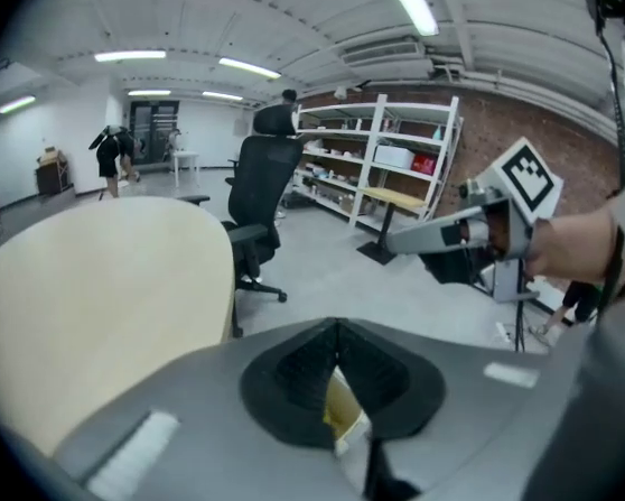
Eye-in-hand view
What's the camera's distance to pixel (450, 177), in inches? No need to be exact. 67 in
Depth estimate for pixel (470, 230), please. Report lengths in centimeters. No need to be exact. 12 cm
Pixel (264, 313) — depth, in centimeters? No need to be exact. 103 cm
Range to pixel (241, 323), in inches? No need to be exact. 37 in
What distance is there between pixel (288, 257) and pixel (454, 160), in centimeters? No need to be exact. 244 cm
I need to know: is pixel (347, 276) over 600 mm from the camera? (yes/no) yes
